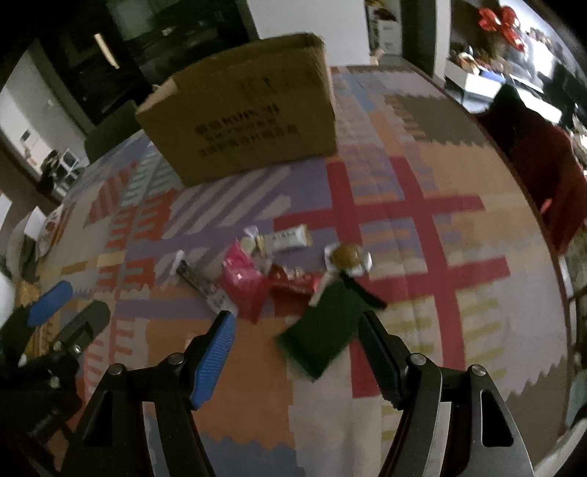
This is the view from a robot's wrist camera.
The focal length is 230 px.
the white bar at (290, 239) depth (from camera): 22.9 cm
lens-to-dark green packet at (326, 330) distance: 18.1 cm
depth to the pink-red pouch at (244, 283): 18.8 cm
the open cardboard box at (249, 110) z-depth: 21.1 cm
depth at the point at (185, 136): 22.9 cm
the point at (365, 209) distance to camera: 23.7 cm
the round brown sweet at (346, 257) depth from viewpoint: 20.6 cm
